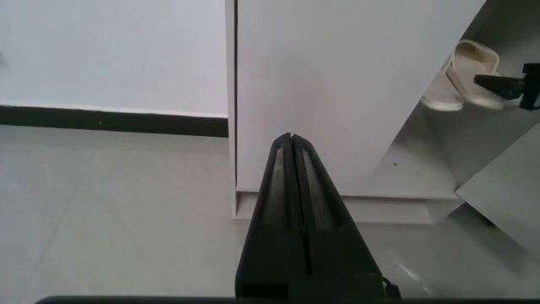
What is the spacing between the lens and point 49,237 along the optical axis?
0.637 metres

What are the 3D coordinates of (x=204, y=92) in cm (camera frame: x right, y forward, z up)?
(-17.0, 74.6, 17.4)

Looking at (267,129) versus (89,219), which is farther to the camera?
(89,219)

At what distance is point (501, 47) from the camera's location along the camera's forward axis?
1.785ft

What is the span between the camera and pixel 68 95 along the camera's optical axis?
74.5 centimetres

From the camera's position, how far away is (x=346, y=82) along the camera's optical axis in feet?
1.247

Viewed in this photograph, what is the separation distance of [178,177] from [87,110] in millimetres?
329

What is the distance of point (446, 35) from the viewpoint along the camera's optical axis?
1.083 feet

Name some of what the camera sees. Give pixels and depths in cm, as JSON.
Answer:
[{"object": "slippers", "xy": [468, 72], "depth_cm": 50.2}]

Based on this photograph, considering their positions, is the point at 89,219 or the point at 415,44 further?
the point at 89,219

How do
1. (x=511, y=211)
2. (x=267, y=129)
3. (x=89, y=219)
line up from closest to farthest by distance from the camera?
(x=267, y=129) < (x=511, y=211) < (x=89, y=219)

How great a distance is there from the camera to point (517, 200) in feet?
1.732

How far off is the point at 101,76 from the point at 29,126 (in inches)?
12.61

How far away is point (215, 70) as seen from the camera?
695 millimetres

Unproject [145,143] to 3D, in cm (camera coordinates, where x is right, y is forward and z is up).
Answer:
(-36.2, 81.3, 3.7)

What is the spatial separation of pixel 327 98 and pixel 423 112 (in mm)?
519

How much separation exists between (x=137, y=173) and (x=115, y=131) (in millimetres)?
178

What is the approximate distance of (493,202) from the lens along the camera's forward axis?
0.574 m
